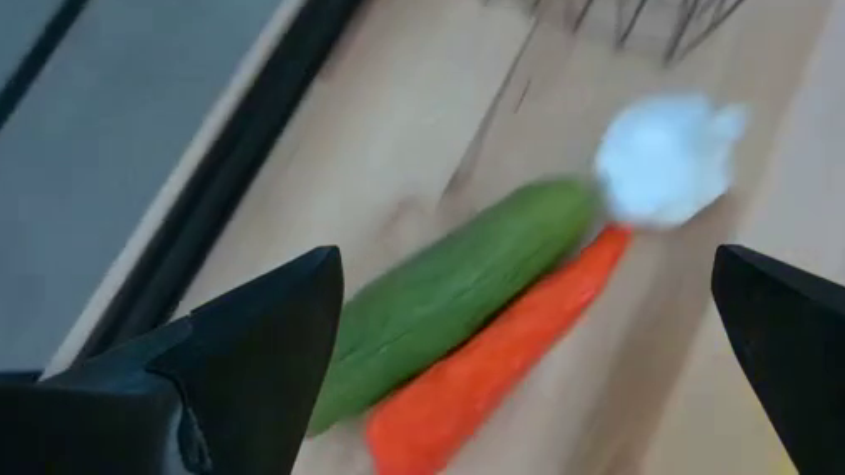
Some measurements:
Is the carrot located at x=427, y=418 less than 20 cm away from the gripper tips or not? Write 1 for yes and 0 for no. 1
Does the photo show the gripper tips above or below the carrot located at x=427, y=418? above
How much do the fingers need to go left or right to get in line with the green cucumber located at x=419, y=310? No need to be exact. left by 3 cm
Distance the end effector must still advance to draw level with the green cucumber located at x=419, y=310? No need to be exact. 9 cm
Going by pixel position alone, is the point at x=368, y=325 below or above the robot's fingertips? below
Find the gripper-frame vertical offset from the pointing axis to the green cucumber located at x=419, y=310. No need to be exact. down by 7 cm
